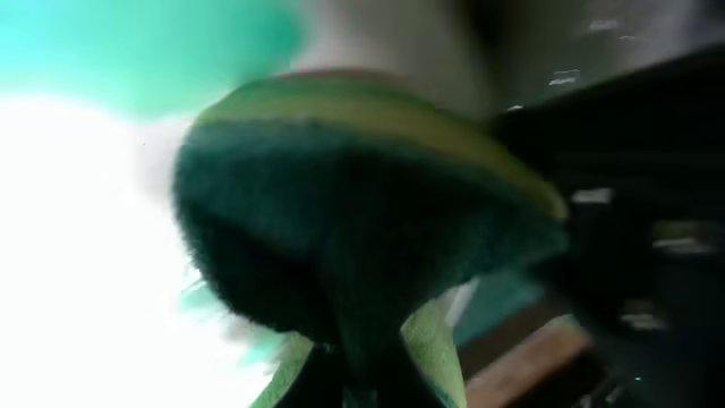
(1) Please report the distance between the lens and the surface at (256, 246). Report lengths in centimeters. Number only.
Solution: 8.0
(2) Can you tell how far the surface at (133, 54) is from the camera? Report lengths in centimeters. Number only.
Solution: 6.3
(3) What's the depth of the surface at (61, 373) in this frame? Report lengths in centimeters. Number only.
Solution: 9.2
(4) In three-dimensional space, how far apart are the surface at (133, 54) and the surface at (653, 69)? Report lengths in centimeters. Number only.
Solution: 9.7
